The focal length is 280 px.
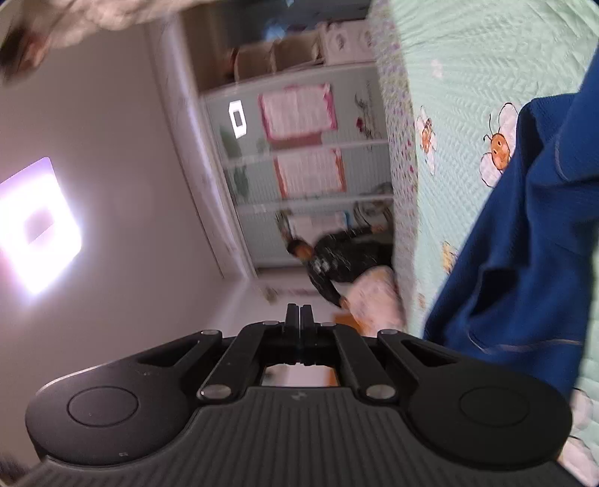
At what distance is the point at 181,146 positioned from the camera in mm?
2617

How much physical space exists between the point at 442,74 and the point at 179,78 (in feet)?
8.563

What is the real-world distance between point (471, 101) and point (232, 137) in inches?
100.63

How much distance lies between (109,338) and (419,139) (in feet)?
7.657

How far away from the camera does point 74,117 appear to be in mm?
1408

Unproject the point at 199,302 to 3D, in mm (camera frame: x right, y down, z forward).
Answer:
(-1104, 672, 2916)

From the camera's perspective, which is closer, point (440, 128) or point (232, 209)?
point (440, 128)

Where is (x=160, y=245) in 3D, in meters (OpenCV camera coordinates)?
(-1.309, 0.041, 2.414)

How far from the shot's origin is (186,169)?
276.0cm

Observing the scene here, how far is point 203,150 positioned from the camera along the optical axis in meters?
2.589

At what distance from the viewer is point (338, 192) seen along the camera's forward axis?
8.757 ft

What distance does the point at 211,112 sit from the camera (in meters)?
2.433

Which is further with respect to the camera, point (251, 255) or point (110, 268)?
point (251, 255)

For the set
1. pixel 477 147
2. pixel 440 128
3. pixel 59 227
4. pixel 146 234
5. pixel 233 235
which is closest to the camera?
pixel 477 147

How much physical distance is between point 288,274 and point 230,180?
130.9cm

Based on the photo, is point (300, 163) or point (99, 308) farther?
point (300, 163)

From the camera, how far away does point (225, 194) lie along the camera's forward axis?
2.867 meters

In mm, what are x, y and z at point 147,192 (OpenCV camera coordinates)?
(-1387, -450, 2261)

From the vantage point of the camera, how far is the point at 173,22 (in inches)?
71.44

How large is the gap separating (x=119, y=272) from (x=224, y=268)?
1597 mm

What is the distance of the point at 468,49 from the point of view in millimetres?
254

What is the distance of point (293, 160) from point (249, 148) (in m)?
0.452

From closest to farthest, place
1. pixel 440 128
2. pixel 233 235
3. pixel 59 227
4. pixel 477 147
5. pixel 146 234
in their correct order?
pixel 477 147
pixel 440 128
pixel 59 227
pixel 146 234
pixel 233 235
